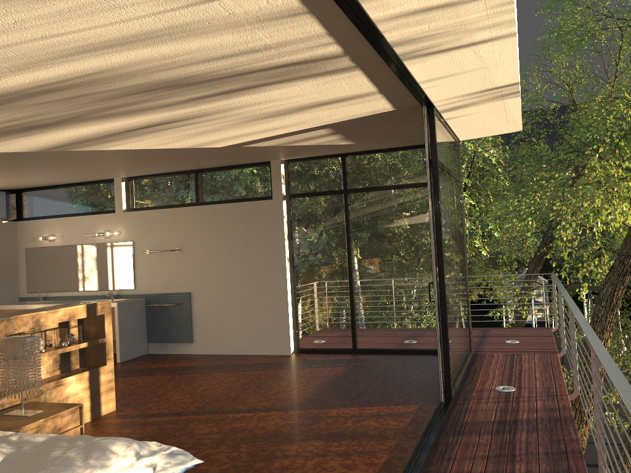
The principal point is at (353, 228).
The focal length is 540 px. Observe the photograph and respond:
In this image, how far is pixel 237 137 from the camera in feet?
14.5

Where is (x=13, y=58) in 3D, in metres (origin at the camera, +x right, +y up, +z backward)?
(-1.52, 0.76, -2.43)

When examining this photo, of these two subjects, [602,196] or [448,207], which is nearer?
[448,207]

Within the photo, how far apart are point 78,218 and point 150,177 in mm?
1301

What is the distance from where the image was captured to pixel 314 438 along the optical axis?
3839 millimetres

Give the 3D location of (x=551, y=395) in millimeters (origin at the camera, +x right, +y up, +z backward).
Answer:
(1639, -1386, -4507)

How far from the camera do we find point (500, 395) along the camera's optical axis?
461 centimetres

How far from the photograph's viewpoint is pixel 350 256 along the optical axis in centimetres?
673

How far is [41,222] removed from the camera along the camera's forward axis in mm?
8100

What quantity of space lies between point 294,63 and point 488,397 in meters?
3.13

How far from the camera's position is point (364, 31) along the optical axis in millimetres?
2884

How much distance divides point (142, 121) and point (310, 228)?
11.5ft

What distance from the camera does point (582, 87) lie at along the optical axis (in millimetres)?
19236

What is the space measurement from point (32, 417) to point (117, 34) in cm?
260

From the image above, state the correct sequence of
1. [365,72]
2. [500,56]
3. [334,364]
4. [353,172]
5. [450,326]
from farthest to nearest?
[353,172]
[334,364]
[450,326]
[500,56]
[365,72]

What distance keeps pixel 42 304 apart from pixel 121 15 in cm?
635

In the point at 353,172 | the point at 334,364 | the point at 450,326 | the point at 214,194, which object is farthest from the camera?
the point at 214,194

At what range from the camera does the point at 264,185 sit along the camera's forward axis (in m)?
7.08

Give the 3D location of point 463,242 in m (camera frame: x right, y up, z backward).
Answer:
(1.24, -0.16, -6.14)

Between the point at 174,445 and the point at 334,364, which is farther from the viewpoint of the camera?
the point at 334,364

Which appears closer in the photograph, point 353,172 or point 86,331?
point 86,331

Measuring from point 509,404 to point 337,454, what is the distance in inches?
61.5

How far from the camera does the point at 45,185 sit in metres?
8.07
